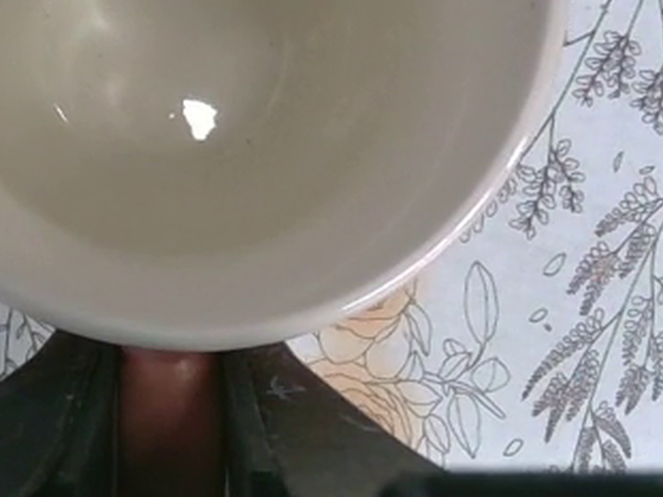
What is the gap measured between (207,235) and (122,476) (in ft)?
0.10

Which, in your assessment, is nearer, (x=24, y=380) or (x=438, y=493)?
(x=438, y=493)

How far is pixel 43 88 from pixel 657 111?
0.534ft

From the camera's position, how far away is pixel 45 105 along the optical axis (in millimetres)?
124

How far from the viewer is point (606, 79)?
23.0cm

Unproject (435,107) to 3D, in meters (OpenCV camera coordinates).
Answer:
(0.012, -0.017, 0.111)

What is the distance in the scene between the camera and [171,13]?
13.5cm

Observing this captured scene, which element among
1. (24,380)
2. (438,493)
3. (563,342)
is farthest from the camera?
(563,342)

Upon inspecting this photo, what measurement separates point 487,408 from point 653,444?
47 mm

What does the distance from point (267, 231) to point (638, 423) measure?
0.551ft

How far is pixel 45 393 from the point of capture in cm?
9.3

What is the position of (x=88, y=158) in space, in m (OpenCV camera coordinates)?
(-0.035, -0.013, 0.126)

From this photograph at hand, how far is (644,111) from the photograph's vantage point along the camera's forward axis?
235mm

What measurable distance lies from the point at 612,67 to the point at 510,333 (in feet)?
0.23

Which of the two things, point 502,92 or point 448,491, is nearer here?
point 448,491

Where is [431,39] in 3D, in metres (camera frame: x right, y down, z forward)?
(0.012, -0.026, 0.114)

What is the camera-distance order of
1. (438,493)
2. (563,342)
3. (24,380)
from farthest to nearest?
(563,342) → (24,380) → (438,493)

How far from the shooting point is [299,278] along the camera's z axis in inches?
4.16

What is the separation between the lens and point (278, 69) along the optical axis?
0.14 meters

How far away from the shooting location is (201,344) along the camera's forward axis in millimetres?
100

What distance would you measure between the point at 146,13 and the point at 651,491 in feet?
0.37

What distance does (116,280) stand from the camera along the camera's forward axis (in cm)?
10.4
